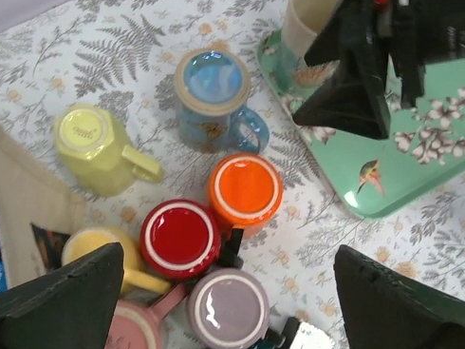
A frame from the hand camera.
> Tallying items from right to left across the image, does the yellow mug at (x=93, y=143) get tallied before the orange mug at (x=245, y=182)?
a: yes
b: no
b: no
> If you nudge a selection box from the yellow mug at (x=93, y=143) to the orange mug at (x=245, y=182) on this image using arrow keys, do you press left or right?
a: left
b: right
b: right
